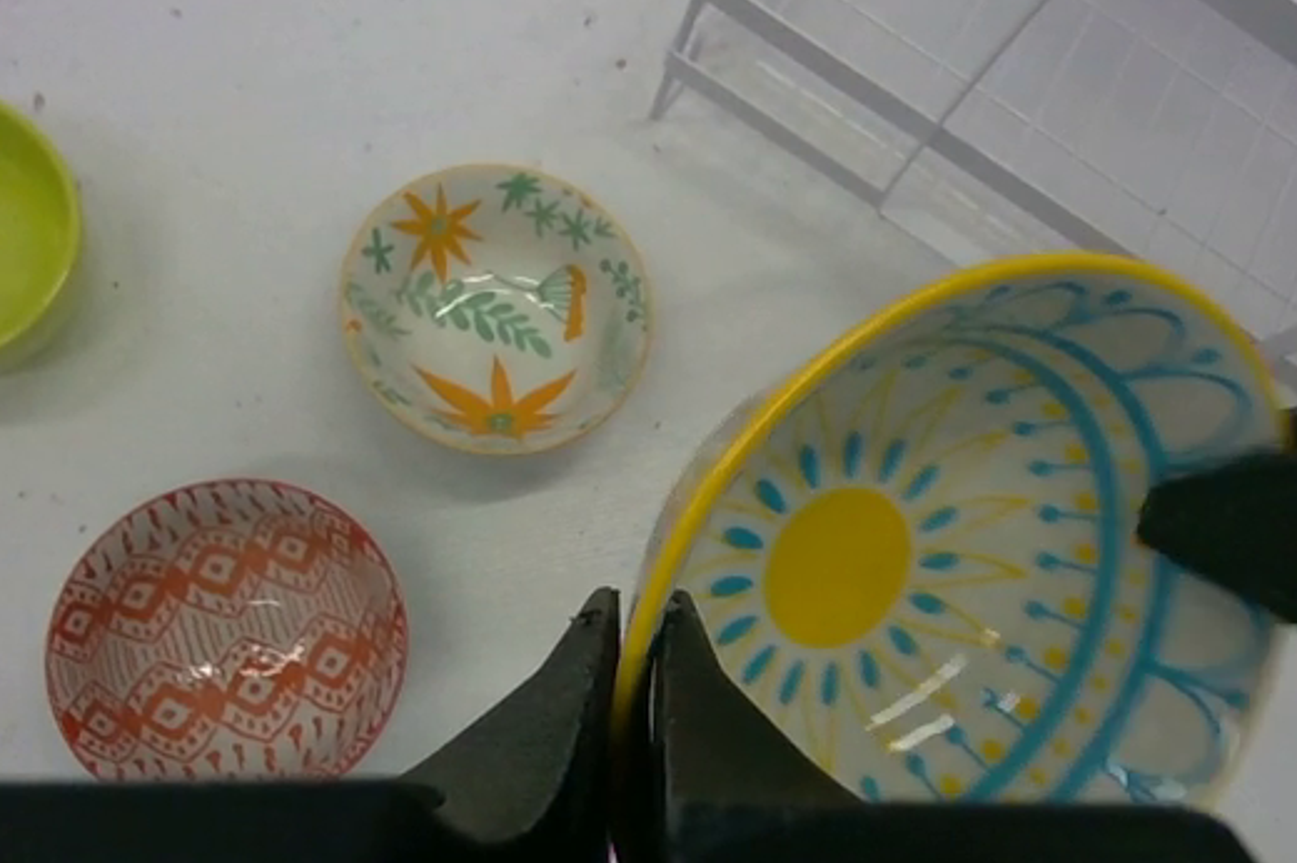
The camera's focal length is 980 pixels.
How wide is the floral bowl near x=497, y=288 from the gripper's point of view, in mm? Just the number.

119

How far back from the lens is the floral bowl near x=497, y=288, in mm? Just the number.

426

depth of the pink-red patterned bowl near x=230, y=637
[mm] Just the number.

376

